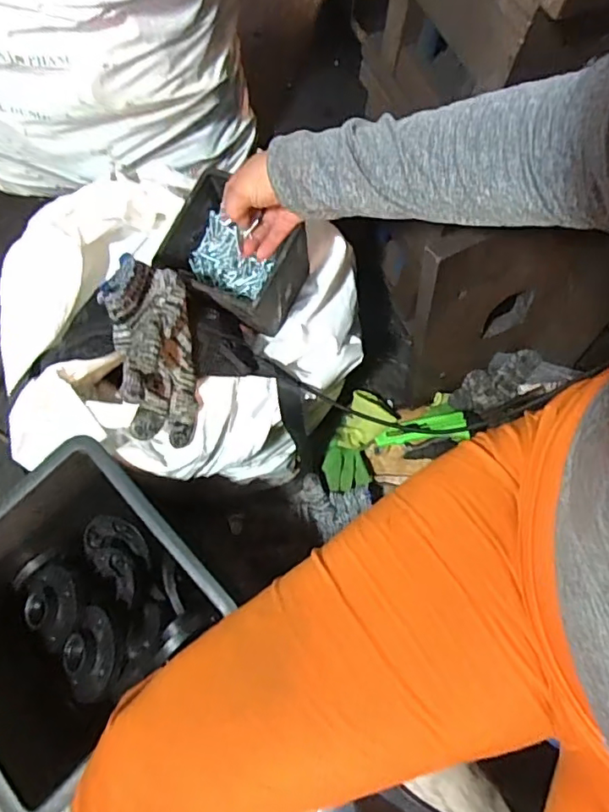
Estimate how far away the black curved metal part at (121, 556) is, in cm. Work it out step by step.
Edges: (86, 526), (143, 598)
Physical span: about 11.4 cm
Apparent span = sqrt((143 - 86)^2 + (598 - 526)^2) = 92 px
Focal length: about 540 px
Distance from the camera = focal length * physical span / apparent span = 540 * 11.4 / 92 = 66.9 cm
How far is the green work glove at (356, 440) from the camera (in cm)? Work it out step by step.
Edges: (375, 396), (333, 493)
Physical span: about 15.1 cm
Apparent span = sqrt((375 - 333)^2 + (493 - 396)^2) = 106 px
Distance from the camera = focal length * physical span / apparent span = 540 * 15.1 / 106 = 76.9 cm
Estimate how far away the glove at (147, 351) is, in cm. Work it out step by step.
Edges: (127, 255), (150, 439)
Physical span: about 18.5 cm
Apparent span = sqrt((150 - 127)^2 + (439 - 255)^2) = 185 px
Distance from the camera = focal length * physical span / apparent span = 540 * 18.5 / 185 = 54.0 cm
